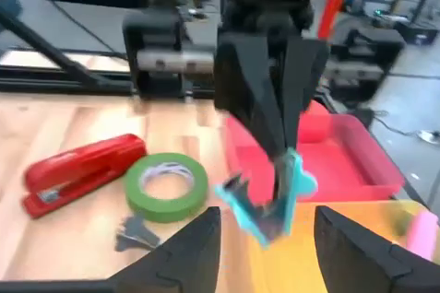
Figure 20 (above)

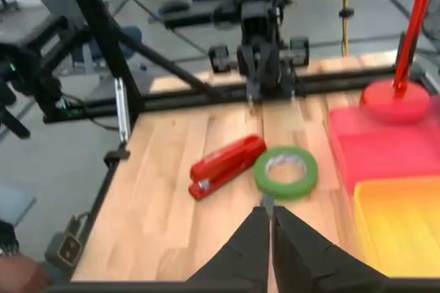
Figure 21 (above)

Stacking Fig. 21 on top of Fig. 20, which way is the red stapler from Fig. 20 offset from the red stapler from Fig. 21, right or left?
Left
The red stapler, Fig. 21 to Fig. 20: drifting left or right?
Left
